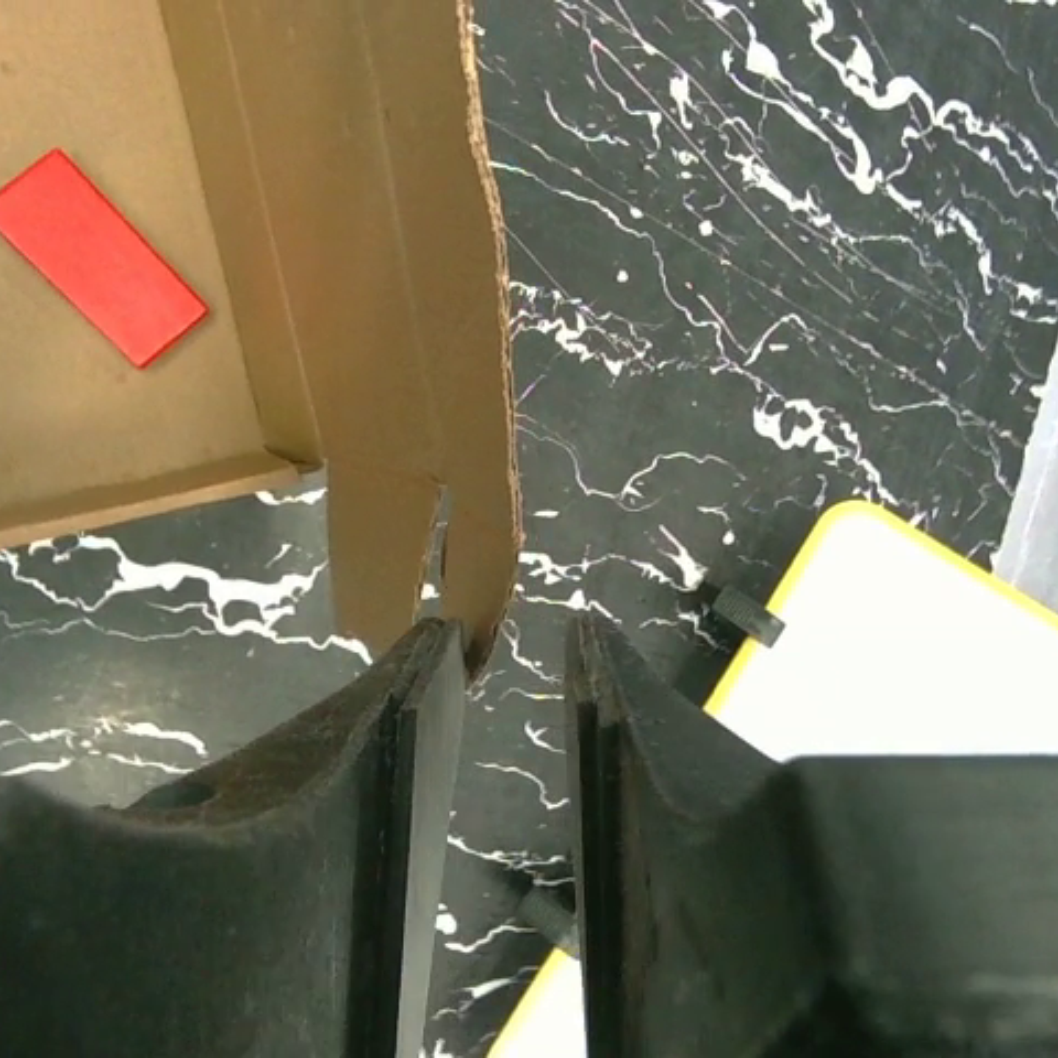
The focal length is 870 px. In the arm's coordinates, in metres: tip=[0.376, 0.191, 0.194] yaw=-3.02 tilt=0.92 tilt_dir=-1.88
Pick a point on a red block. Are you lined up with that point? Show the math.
Red block: at (56, 219)
Going straight down, the gripper lands at: (393, 593)
Gap right in the picture ≈ -0.064 m
Gap up in the picture ≈ 0.100 m
Picture right, in the arm's axes = (cos(yaw), sin(yaw)) = (cos(-3.02), sin(-3.02)) = (-0.993, -0.121)
Picture up, in the arm's axes = (-sin(yaw), cos(yaw)) = (0.121, -0.993)
Move = gap right × picture right + gap up × picture up = -0.064 × (-0.993, -0.121) + 0.100 × (0.121, -0.993) = (0.076, -0.092) m
Goal = tip + move = (0.376, 0.191) + (0.076, -0.092) = (0.452, 0.099) m
Length of the move = √(0.076² + (-0.092)²) = 0.119 m
Lined up (within 0.02 m)? 0.119 ≥ 0.02, so no
